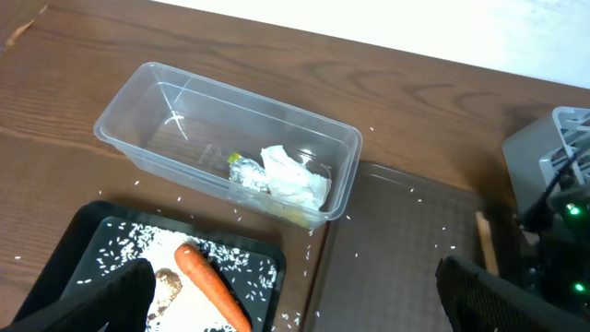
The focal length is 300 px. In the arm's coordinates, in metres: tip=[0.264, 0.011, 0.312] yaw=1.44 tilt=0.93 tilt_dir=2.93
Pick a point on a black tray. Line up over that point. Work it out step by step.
Black tray: pixel (72, 264)
Spot straight below the gripper: (267, 307)
Error right in the image: about -0.247 m
Error up in the image: about 0.044 m
Image right, in the arm's axes = (cos(yaw), sin(yaw)) = (cos(1.44), sin(1.44)) = (0.130, 0.991)
Image up, in the arm's axes = (-sin(yaw), cos(yaw)) = (-0.991, 0.130)
Move = error right * image right + error up * image up = -0.247 * (0.130, 0.991) + 0.044 * (-0.991, 0.130) = (-0.076, -0.239) m
Goal = tip + move = (0.264, 0.011) + (-0.076, -0.239) = (0.188, -0.228) m
Distance to move = sqrt((-0.076)^2 + (-0.239)^2) = 0.251 m
Lined up to begin with (within 0.02 m)? 0.251 >= 0.02, so no
